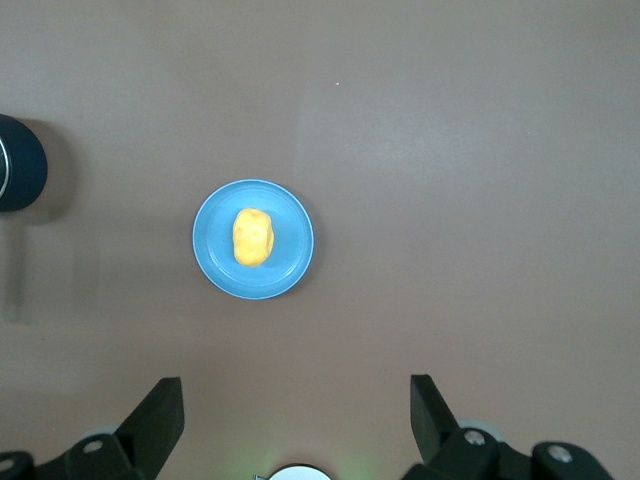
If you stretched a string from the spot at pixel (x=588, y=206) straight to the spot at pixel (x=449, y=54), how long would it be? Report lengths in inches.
13.1
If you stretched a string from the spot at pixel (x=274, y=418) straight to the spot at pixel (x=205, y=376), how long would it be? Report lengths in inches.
5.8
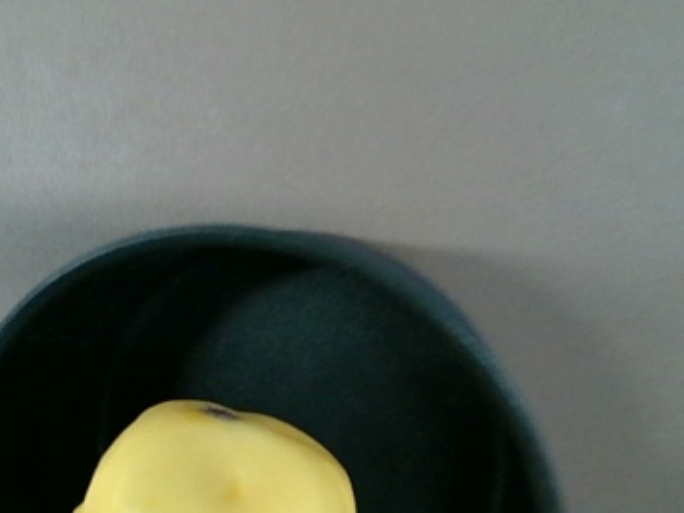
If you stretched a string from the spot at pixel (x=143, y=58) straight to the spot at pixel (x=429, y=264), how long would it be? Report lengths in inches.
4.9
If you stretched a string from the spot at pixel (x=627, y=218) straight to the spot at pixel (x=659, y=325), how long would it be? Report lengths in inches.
1.4
